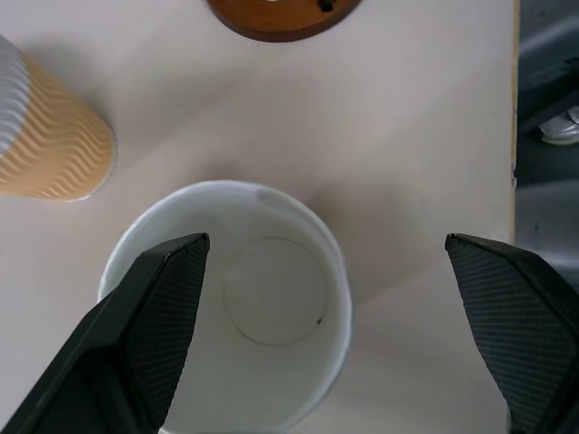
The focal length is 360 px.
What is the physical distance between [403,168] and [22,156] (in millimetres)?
172

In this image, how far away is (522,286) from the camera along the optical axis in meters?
0.07

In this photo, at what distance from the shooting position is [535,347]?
6.7cm

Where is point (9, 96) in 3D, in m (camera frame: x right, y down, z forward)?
(-0.102, -0.045, 0.127)

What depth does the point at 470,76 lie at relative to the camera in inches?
7.23

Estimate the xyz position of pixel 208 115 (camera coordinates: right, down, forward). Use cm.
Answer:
(-4.6, -5.9, 20.1)

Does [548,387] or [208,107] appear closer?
[548,387]

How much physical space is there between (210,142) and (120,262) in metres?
0.11

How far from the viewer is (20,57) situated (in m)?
0.14

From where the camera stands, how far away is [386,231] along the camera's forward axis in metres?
0.18

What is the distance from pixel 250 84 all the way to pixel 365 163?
0.08 metres

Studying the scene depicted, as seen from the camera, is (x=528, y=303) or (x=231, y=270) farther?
(x=231, y=270)

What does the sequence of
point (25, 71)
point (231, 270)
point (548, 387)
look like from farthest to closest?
point (231, 270) → point (25, 71) → point (548, 387)

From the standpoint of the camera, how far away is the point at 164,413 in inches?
2.81

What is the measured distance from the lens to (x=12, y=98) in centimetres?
12.8

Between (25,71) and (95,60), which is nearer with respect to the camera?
(25,71)

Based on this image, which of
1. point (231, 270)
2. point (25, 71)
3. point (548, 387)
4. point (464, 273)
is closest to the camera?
point (548, 387)

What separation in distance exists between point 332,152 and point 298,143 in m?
0.02

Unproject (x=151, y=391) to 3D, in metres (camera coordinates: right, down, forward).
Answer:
(-0.026, 0.032, 0.066)

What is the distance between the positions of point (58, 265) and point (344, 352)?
0.19 metres

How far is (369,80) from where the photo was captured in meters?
0.19

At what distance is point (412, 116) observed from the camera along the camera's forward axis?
18.5 cm

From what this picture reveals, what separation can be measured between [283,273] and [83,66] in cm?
17.9
